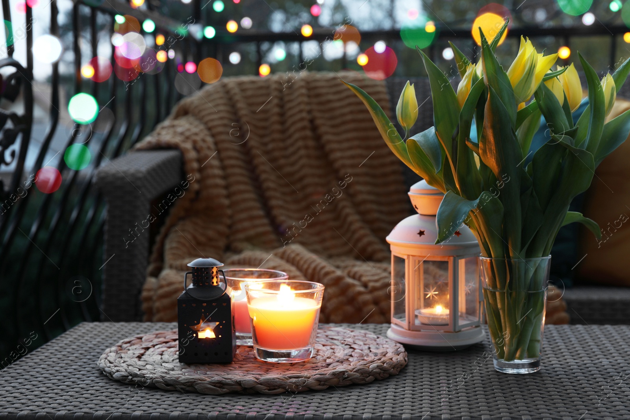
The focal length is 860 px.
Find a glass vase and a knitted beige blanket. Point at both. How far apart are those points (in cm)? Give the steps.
Glass vase: pixel (516, 309), depth ≈ 101.5 cm
Knitted beige blanket: pixel (282, 191), depth ≈ 198.3 cm
Offset in the image plane ≈ 35.0 cm
Depth offset = 198.3 - 101.5 = 96.8 cm
Distance = √(offset in the image plane² + depth offset²) = √(35.0² + 96.8²) = 102.9 cm
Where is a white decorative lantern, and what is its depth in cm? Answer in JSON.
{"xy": [433, 280], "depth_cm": 114.1}
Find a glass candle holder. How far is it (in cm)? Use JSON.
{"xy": [284, 319], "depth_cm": 101.2}
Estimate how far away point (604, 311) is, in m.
1.566
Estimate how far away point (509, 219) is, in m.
1.000
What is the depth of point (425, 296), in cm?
114.8
